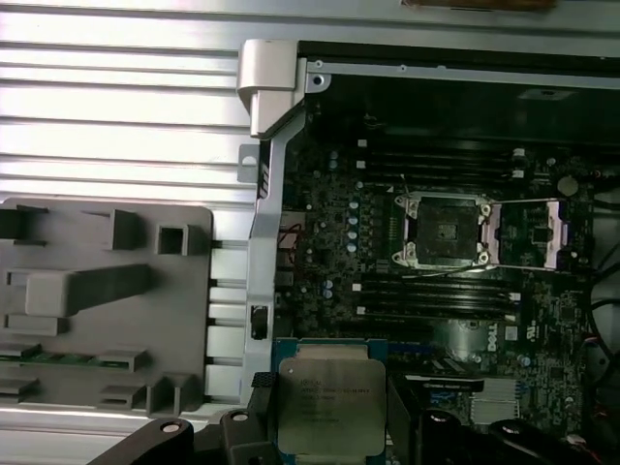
the spot at pixel [478, 335] depth (from camera) = 0.370m
the spot at pixel [194, 290] camera range = 0.390m
the spot at pixel [527, 225] camera range = 0.372m
the spot at pixel [498, 446] distance from lens = 0.103m
depth at the spot at pixel [343, 74] = 0.227m
distance from camera to the spot at pixel [538, 404] = 0.368m
the spot at pixel [497, 202] depth estimate = 0.365m
3D distance between the spot at pixel [497, 202] and the spot at pixel [478, 335] = 0.129m
